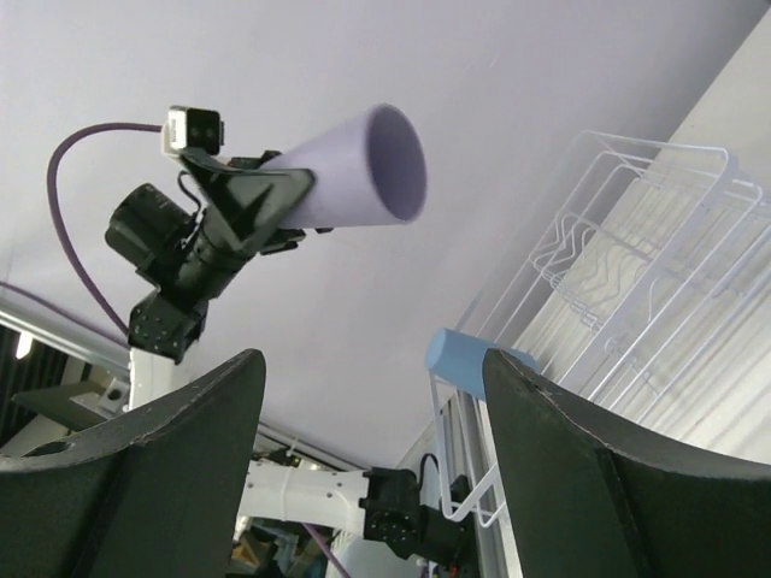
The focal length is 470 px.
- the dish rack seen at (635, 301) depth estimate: 0.37m
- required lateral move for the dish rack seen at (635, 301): right
